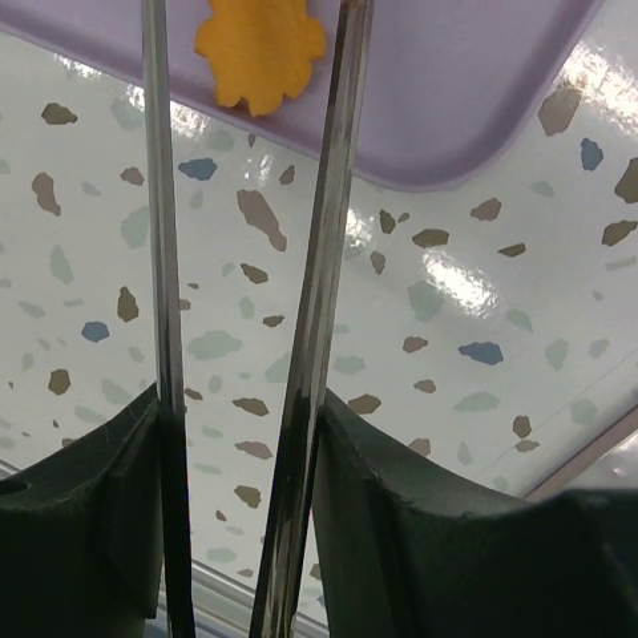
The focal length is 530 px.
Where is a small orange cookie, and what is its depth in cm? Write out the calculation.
Position in the image: (258, 45)
Opposite edges: (208, 58), (318, 58)
Apparent span = 318 - 208 = 110 px
True span ≈ 3.7 cm
Depth = focal length × true span / apparent span = 530 × 3.7 / 110 = 17.8 cm
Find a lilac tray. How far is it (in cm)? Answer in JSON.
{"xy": [463, 69], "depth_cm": 17.6}
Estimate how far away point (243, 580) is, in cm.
35.5
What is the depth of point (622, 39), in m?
0.166
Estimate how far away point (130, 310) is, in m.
0.257
